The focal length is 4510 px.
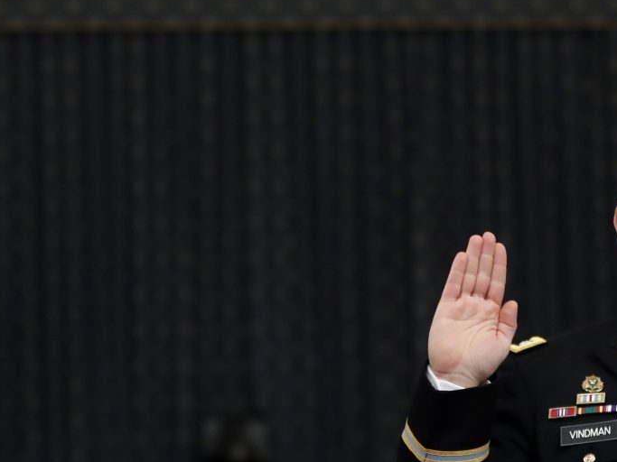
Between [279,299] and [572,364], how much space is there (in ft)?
42.2

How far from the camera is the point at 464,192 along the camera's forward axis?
1882 cm

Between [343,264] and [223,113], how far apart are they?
82cm

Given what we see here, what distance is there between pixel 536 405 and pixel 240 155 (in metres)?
13.1

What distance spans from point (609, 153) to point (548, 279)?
0.60 m

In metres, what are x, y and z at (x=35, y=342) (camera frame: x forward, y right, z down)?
(18.60, -1.13, 0.46)

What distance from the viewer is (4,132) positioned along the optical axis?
1880cm

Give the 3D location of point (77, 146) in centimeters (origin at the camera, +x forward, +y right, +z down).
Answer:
(1878, -96, -35)

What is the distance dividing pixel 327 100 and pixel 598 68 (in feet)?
3.75

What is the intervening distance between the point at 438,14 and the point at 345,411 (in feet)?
5.66

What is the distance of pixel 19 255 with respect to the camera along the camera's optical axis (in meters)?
18.7

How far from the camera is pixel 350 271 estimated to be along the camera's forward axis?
18697mm

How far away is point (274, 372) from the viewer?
18.6 m

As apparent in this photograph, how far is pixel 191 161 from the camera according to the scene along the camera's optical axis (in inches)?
740

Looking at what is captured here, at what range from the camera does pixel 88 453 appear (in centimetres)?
1848

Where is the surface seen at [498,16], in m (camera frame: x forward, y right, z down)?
(18.83, 0.79, -0.89)

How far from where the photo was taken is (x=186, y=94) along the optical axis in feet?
61.9

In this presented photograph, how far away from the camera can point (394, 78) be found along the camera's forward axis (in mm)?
18923
